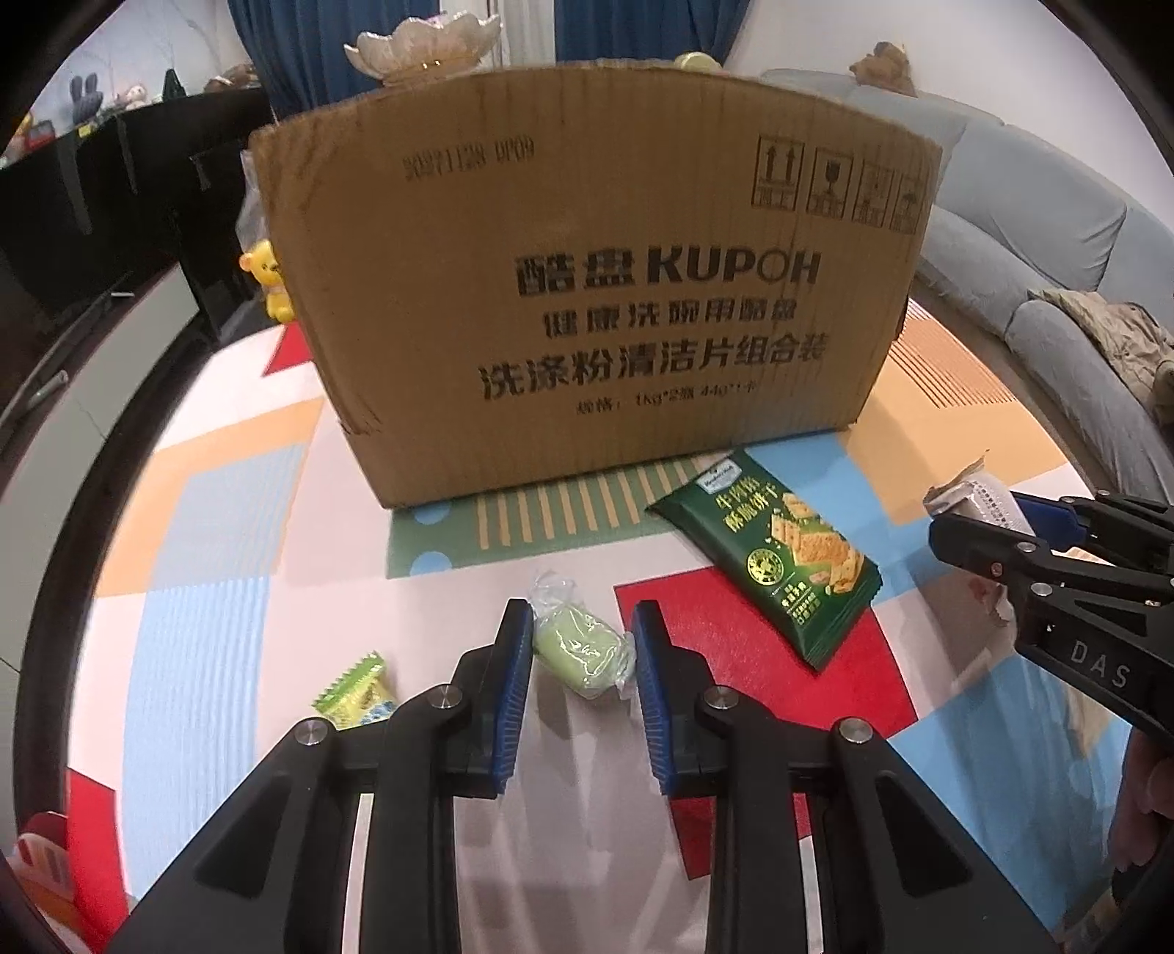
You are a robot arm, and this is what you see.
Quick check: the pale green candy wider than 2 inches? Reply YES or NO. NO
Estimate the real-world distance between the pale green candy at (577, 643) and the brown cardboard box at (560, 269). around 4.0 inches
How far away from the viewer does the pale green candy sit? around 4.4 inches
